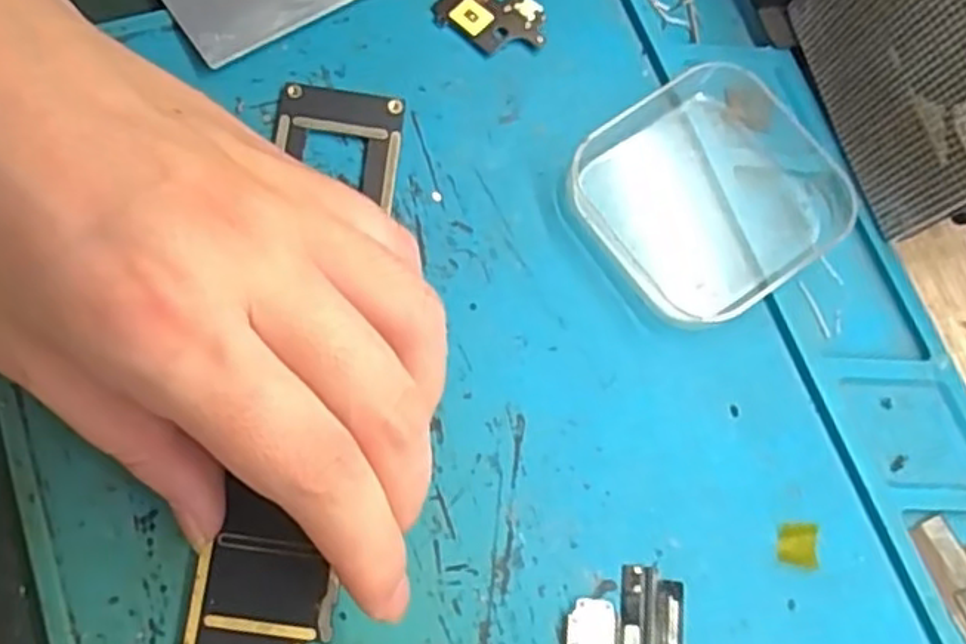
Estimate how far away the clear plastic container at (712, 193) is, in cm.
23.9
